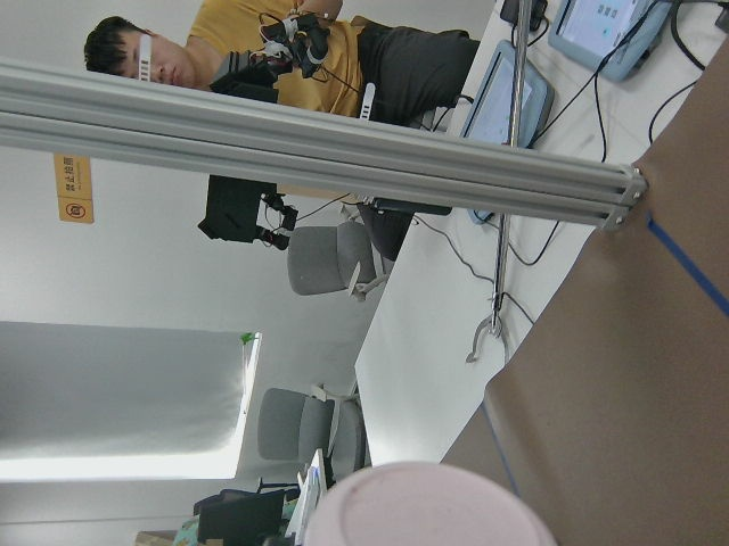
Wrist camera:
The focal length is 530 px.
Q: The point at <649, 487> — depth in centimeters? Format: JSON
A: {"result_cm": 52}
Q: From the camera's point of view, is the point at <123, 143> more than 110 centimetres away? Format: JSON
A: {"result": false}
Q: please estimate depth for the point at <277, 446>
Report lengths in centimeters. Format: JSON
A: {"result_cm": 305}
Q: Assess if the point at <570, 485> is at a larger distance from the camera than the point at <366, 349>. Format: JSON
A: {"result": false}
